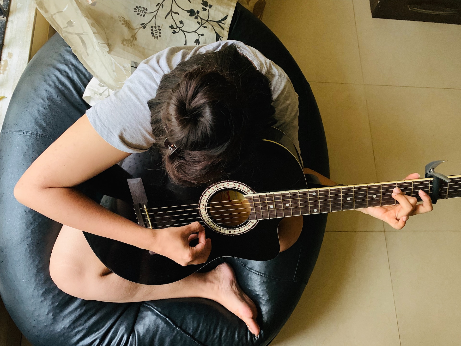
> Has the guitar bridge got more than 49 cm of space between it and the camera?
yep
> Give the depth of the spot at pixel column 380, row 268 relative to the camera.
I'd estimate 146.4 cm.
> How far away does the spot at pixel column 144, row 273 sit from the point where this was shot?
108.0 cm.
